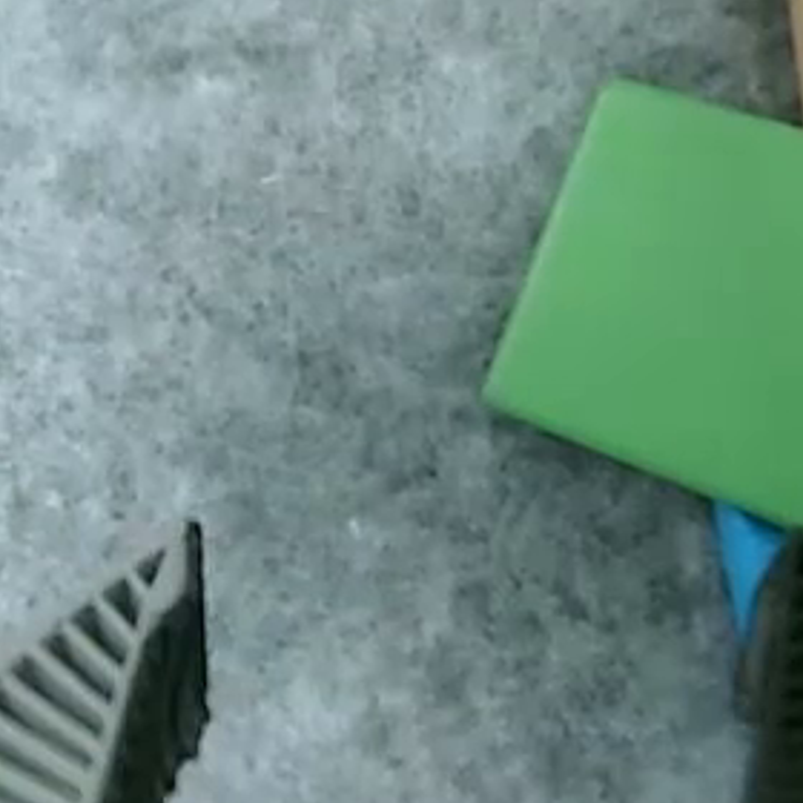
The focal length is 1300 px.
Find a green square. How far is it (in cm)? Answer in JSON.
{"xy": [729, 276], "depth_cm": 12.2}
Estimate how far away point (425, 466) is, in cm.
13.9
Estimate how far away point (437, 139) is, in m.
0.136
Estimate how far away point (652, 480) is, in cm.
13.7
